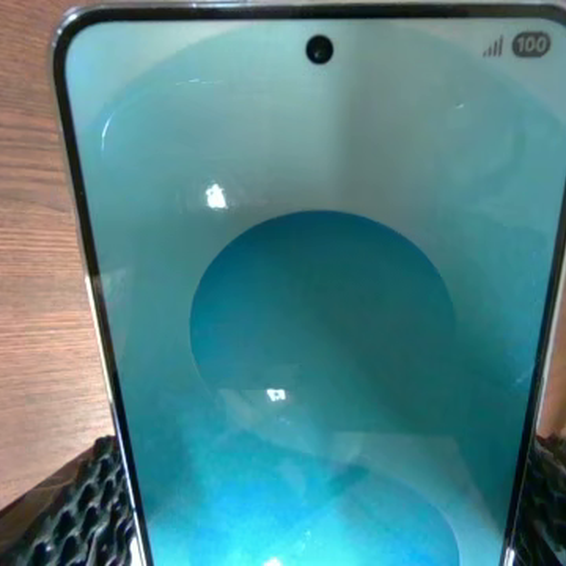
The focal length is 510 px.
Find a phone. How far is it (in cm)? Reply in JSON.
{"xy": [324, 150], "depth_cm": 6.9}
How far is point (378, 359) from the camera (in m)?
0.080
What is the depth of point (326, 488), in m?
0.089
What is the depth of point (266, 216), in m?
0.073
